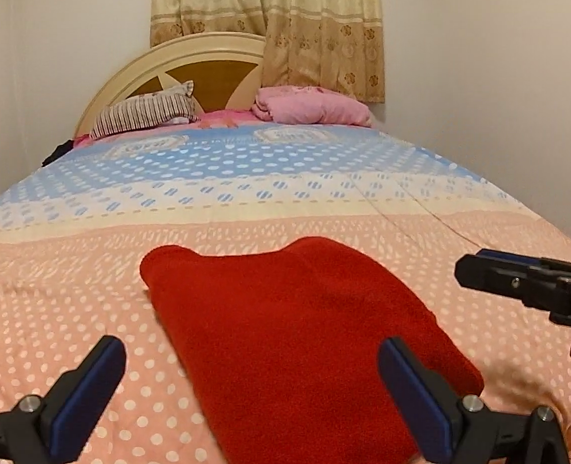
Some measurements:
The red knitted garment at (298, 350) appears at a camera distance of 20.5 centimeters.
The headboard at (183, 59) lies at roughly 161.3 centimeters from the camera.
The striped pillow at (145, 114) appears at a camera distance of 147.9 centimeters.
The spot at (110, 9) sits 136.7 centimeters from the camera.
